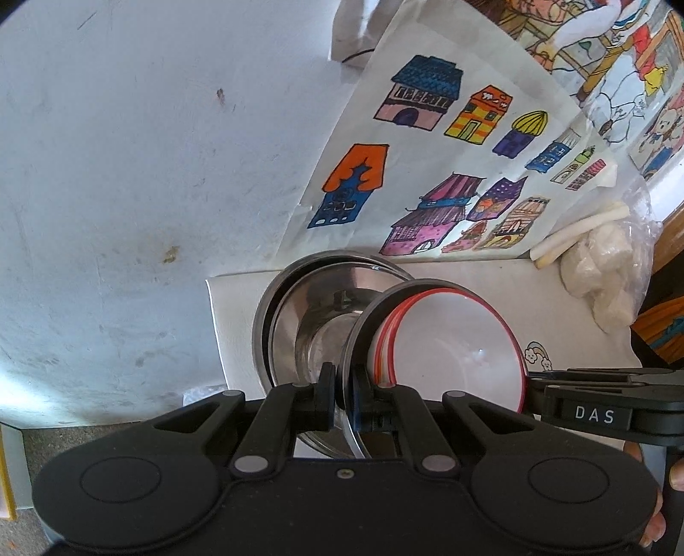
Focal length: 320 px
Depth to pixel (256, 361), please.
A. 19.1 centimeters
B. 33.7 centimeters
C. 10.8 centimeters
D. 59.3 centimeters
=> A
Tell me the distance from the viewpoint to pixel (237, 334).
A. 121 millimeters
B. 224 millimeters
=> B
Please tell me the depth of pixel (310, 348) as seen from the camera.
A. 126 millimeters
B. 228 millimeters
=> B
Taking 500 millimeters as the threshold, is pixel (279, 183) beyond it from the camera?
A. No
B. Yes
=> A
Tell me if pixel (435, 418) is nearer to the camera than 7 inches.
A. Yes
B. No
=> A
